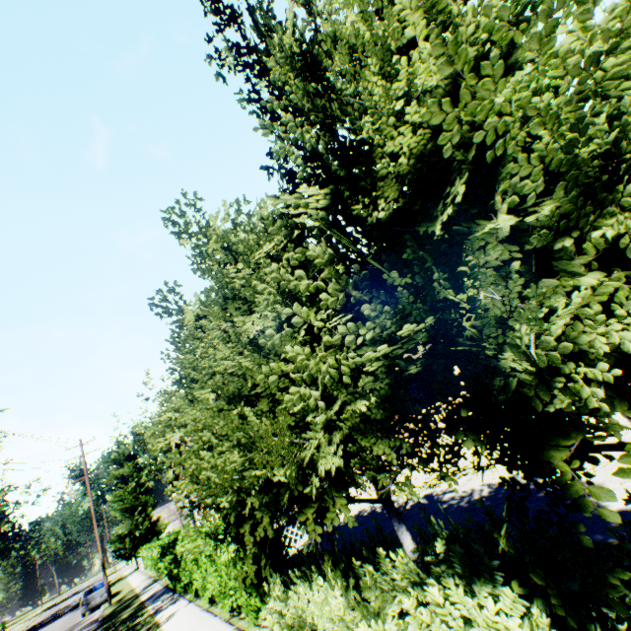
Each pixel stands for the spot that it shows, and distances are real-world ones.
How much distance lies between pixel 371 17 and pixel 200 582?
589 inches

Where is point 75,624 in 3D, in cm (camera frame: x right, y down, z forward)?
(-1694, 2181, 2227)

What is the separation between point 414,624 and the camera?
10.5 ft

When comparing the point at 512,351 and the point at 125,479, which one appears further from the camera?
the point at 125,479

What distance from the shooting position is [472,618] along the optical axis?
112 inches

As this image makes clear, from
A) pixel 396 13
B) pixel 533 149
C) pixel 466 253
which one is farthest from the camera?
pixel 533 149

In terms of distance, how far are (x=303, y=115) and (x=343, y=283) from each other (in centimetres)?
258

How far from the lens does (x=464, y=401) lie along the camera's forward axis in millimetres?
1874

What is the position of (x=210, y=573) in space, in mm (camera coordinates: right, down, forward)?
(-3144, 7719, 9445)

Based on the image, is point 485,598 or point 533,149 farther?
point 485,598

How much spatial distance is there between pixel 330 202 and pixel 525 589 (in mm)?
3643

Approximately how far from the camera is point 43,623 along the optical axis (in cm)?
3416

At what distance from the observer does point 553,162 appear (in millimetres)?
1491

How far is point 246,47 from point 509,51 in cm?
256

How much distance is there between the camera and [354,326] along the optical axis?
6.84ft

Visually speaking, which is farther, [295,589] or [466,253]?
[295,589]

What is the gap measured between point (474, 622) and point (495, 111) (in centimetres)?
397

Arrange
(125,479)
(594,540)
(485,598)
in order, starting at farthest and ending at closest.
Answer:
1. (125,479)
2. (594,540)
3. (485,598)

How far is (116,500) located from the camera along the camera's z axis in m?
42.0

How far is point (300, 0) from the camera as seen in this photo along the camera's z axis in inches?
126

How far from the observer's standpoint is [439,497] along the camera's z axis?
9.70 meters

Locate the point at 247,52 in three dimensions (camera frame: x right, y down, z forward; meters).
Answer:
(-0.71, -2.75, 3.30)

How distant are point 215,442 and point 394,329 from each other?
339cm
